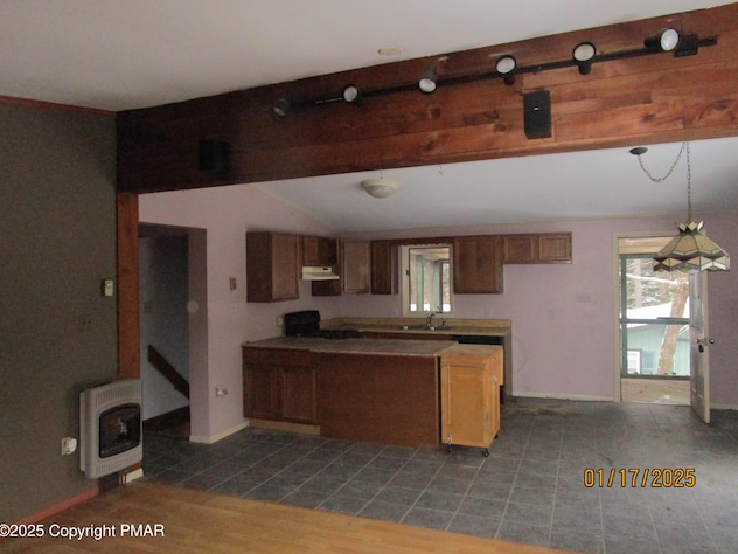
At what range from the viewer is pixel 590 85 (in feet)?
7.09

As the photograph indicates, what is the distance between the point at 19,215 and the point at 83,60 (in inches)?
46.3

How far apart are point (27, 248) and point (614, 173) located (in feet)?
15.6

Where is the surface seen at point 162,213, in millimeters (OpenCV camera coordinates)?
(-1790, -553, 4179)

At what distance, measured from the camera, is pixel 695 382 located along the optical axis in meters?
5.39

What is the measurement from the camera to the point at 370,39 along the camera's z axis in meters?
2.23

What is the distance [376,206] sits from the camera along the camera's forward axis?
19.3 feet

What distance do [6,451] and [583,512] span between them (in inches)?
143

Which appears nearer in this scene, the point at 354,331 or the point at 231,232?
the point at 231,232

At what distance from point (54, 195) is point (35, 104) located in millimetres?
577

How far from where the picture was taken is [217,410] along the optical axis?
4757mm

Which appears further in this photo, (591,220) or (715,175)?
(591,220)

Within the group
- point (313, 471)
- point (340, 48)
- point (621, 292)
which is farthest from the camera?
point (621, 292)

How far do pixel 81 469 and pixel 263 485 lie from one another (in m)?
1.25

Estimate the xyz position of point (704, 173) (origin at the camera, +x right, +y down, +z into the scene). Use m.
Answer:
(3.06, -0.94, 4.37)

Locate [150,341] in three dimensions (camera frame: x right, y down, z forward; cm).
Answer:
(-251, 74, 552)

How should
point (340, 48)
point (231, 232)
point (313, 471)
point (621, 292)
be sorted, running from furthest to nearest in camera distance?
point (621, 292)
point (231, 232)
point (313, 471)
point (340, 48)

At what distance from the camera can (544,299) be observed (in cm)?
616

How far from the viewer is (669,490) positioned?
11.4ft

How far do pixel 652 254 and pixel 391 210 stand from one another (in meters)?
4.49

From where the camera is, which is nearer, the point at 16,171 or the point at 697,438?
the point at 16,171

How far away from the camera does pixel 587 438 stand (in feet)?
15.0

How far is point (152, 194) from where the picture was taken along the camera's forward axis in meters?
4.09
